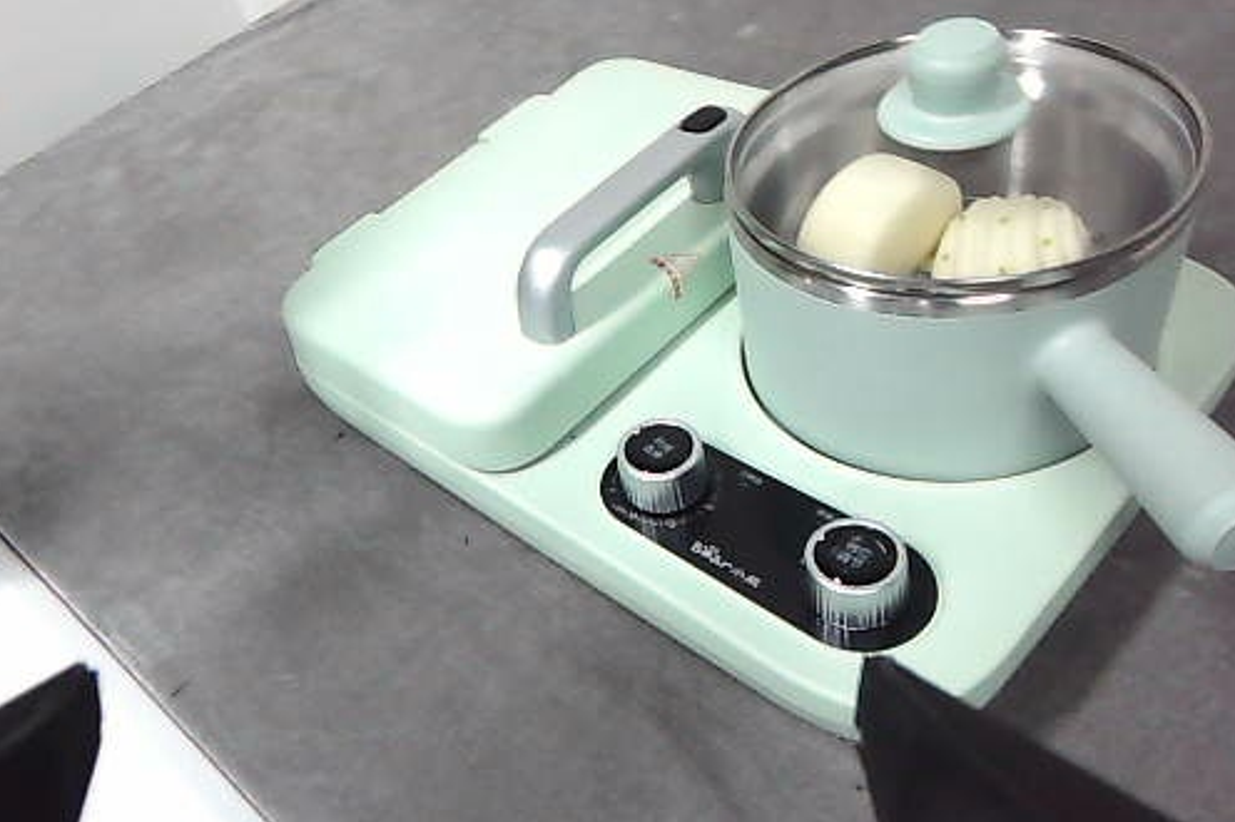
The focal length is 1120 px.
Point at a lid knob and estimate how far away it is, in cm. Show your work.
Pixel: (959, 95)
Opposite edges: (922, 29), (968, 148)
Apparent size = √((968 - 922)² + (148 - 29)²) = 128 px
Actual size ≈ 4.2 cm
Distance from the camera = focal length · actual size / apparent size = 1120 · 4.2 / 128 = 36.8 cm
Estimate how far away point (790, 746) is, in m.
0.41
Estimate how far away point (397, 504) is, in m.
0.54
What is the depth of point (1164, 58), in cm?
64.2
